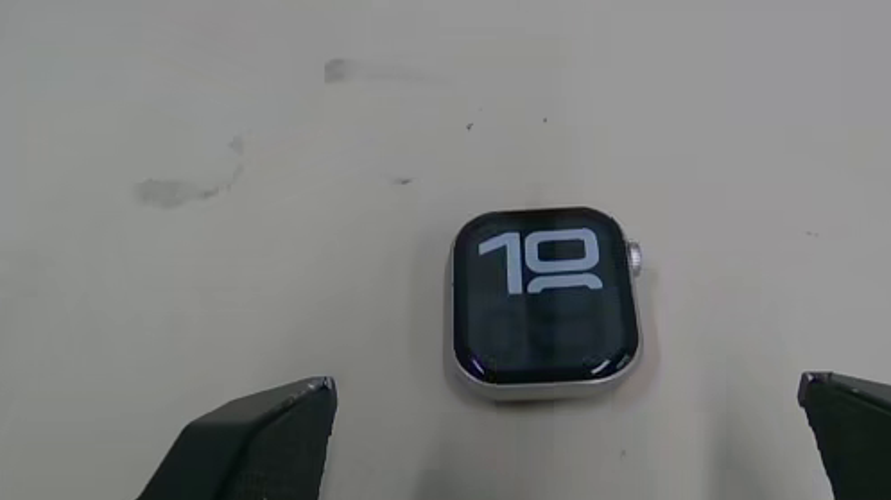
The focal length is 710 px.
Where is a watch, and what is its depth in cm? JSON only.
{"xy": [542, 280], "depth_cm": 13.1}
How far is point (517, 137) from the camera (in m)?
0.17
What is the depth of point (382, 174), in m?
0.16
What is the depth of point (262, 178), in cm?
16.0
